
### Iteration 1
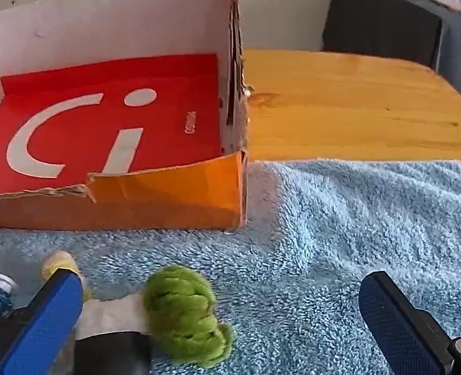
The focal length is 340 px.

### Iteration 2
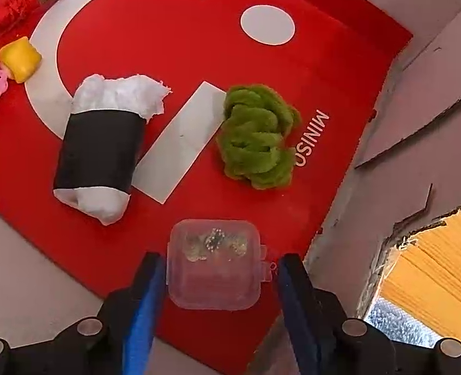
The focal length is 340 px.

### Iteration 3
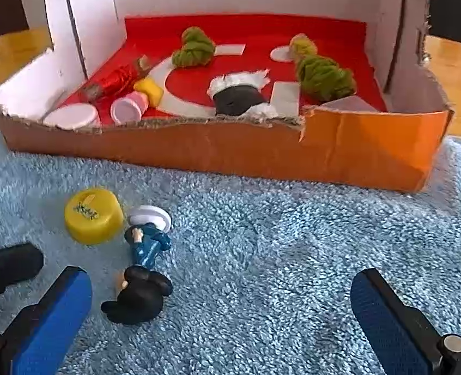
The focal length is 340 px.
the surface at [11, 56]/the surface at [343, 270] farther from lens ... The surface at [11, 56].
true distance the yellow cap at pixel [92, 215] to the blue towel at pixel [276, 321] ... 99 mm.
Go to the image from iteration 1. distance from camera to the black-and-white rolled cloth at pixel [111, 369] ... 114 mm.
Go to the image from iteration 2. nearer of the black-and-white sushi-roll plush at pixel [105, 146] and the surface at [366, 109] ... The black-and-white sushi-roll plush at pixel [105, 146].
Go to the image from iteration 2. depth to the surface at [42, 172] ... 128 mm.
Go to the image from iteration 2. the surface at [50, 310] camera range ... 113 mm.
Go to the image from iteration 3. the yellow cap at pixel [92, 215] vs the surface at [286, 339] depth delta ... 34 mm.
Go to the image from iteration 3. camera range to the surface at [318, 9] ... 287 mm.
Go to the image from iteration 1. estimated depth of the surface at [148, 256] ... 174 mm.
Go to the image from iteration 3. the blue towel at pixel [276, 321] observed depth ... 126 mm.
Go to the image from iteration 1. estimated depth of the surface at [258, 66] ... 385 mm.
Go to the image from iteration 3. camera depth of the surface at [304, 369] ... 111 mm.
